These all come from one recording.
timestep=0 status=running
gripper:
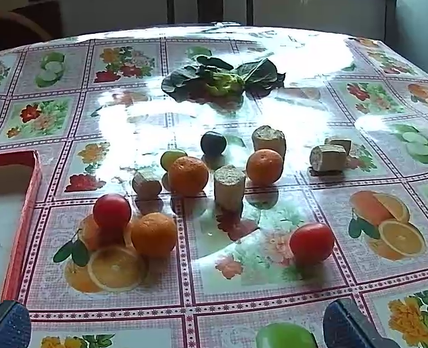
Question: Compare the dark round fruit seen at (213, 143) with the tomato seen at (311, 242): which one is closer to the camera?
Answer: the tomato

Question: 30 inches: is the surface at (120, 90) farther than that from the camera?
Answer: nope

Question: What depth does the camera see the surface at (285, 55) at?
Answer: 22.9 inches

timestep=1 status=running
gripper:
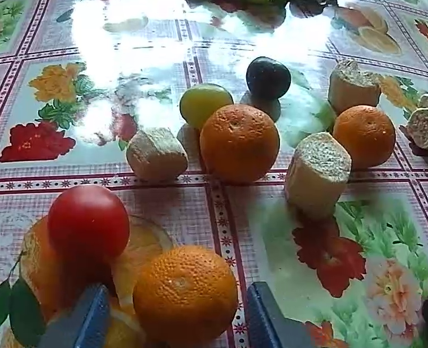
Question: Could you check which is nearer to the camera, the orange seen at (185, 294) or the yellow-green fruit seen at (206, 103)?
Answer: the orange

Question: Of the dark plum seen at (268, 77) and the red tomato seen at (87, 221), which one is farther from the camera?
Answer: the dark plum

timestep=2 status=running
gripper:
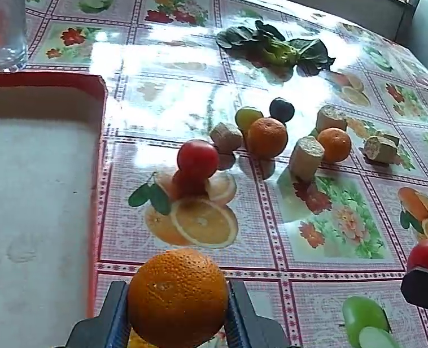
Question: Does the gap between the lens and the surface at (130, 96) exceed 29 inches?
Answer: nope

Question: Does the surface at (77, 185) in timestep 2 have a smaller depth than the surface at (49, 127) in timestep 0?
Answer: yep

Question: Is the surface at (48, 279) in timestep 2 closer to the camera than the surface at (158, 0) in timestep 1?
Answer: yep

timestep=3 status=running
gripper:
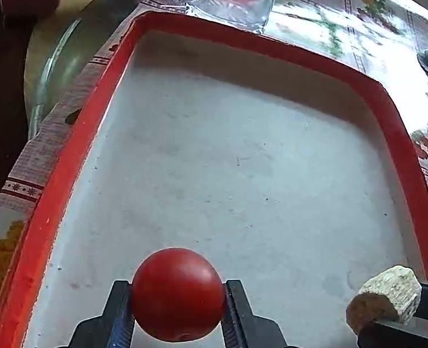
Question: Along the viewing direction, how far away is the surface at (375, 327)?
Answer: 4.6 inches

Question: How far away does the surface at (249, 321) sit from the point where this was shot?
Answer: 3.7 inches

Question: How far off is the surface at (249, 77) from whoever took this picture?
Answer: 10.0 inches

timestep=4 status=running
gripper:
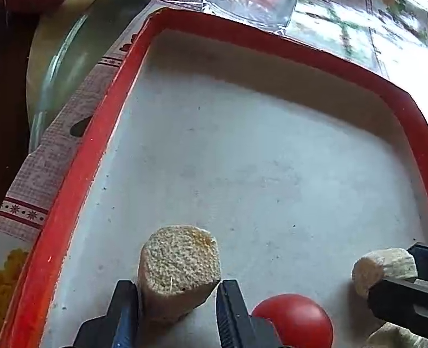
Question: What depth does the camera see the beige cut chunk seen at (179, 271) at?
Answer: 4.2 inches

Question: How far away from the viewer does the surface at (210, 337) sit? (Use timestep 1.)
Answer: 4.0 inches

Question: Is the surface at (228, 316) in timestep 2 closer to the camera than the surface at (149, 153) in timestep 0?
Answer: yep

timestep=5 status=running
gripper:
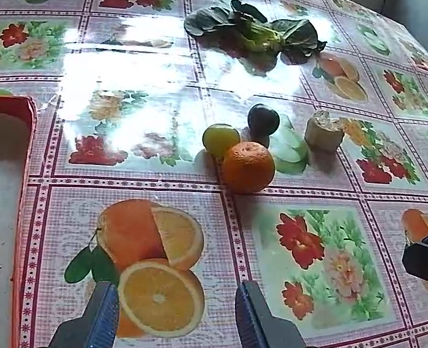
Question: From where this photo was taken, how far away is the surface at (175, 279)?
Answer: 7.5 inches

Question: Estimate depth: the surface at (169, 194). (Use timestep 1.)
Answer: 6.2 inches

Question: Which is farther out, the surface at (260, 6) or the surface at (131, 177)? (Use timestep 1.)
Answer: the surface at (260, 6)

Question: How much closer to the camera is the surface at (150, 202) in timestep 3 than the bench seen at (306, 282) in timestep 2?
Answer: 2.2 inches

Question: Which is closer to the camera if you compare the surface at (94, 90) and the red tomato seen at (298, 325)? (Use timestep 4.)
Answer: the red tomato seen at (298, 325)

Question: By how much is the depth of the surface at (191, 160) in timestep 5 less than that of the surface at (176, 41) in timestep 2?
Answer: 7.4 inches

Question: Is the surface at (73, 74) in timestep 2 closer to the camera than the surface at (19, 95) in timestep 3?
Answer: nope

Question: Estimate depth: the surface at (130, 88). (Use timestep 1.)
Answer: 7.9 inches

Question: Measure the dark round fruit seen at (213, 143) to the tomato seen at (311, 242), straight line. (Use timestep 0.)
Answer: 6.3 inches

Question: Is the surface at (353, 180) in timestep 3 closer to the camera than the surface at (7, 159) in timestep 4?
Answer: nope

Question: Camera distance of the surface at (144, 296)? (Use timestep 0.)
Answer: 9.0 inches

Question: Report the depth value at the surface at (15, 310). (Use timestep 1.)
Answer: 4.4 inches

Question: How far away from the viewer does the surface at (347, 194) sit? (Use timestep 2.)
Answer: 12.0 inches

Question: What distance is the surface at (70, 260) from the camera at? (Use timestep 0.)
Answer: 9.9 inches

